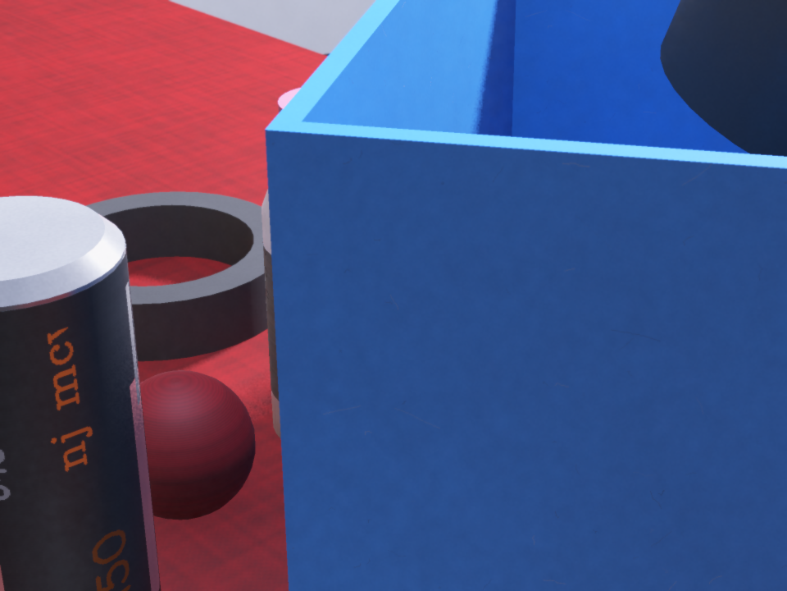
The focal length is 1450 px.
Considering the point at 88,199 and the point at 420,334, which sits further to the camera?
the point at 88,199

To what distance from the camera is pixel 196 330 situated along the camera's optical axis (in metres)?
0.538

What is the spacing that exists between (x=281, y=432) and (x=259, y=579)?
5.20 inches

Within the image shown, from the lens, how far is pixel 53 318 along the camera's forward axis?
0.994ft

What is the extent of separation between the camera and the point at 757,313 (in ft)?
0.881

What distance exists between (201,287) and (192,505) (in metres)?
0.127

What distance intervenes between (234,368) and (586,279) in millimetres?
279

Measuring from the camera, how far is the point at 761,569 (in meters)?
0.293

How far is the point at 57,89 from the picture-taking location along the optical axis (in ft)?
2.675

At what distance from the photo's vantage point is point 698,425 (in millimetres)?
282

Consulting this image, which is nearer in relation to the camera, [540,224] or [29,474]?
[540,224]

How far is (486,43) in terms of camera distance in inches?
19.40

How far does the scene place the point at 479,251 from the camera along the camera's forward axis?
276 millimetres

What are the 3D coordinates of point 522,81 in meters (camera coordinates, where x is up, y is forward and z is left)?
(0.084, 0.568, -0.051)

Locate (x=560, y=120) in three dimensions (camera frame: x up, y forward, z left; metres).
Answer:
(0.069, 0.571, -0.066)

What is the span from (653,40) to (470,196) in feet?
0.987
